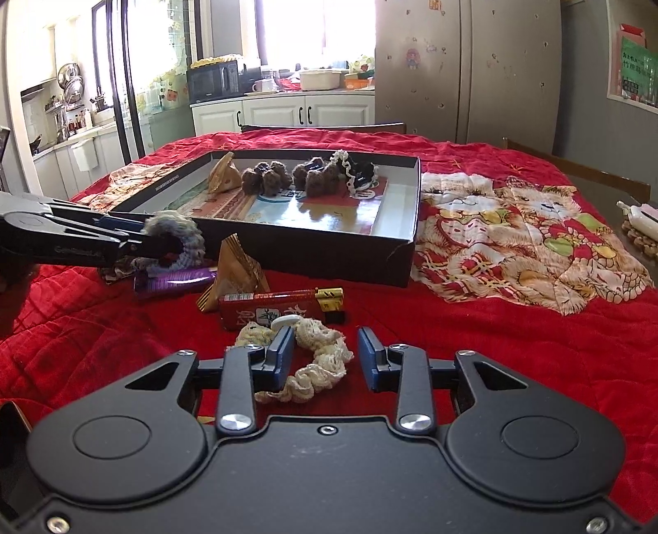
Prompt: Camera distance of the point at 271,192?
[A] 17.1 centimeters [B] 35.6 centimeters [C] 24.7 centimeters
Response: B

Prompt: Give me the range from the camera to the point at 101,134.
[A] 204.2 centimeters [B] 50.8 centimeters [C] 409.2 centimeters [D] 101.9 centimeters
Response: A

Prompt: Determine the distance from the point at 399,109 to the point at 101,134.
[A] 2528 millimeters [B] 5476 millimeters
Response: A

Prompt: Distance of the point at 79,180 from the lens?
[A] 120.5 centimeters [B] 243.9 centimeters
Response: B

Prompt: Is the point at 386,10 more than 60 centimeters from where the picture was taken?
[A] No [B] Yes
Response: B

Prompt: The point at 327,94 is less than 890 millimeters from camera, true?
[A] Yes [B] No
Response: B

